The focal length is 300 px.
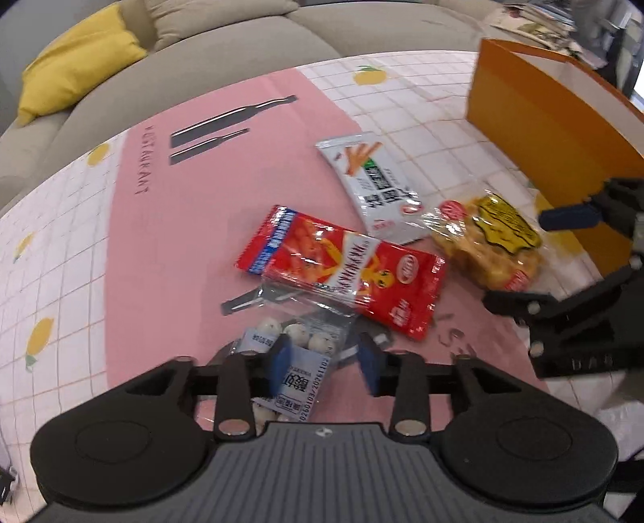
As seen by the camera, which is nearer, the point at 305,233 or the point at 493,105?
the point at 305,233

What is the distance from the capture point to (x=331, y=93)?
35.5 centimetres

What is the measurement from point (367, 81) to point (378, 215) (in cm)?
27.4

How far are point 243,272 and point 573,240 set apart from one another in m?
0.305

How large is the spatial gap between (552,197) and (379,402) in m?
0.260

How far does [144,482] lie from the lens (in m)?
0.037

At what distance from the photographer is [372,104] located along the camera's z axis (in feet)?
1.094

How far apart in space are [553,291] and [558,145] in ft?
0.454

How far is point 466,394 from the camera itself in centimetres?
7.1

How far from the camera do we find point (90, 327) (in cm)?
20.4

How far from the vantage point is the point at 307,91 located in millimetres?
362

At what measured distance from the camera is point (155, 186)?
0.284 m

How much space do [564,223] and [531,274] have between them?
4.7 cm

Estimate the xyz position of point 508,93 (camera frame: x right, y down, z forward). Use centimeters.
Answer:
(19.4, -18.5, 23.1)

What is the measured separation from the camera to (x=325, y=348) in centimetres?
13.6

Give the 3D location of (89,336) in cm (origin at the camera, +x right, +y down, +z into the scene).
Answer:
(-20.6, 5.9, 20.0)

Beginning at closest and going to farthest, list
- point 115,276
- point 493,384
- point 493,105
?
point 493,384, point 115,276, point 493,105

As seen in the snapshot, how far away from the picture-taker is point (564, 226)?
0.163 m

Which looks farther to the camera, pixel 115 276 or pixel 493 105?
pixel 493 105

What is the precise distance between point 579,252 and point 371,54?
1.539ft

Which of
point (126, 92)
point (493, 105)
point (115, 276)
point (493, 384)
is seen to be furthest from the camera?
point (126, 92)

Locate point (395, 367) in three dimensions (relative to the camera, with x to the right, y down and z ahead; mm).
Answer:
(26, 36, 104)

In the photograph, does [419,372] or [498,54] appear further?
[498,54]
